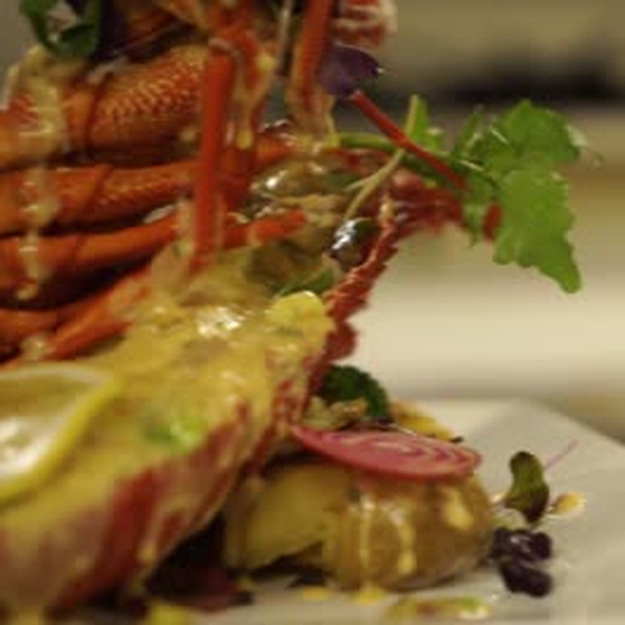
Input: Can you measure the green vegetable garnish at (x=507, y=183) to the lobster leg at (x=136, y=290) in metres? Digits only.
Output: 0.083
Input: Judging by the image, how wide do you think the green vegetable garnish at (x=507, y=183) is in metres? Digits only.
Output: 0.031
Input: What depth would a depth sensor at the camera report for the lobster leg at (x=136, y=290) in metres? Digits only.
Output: 0.401
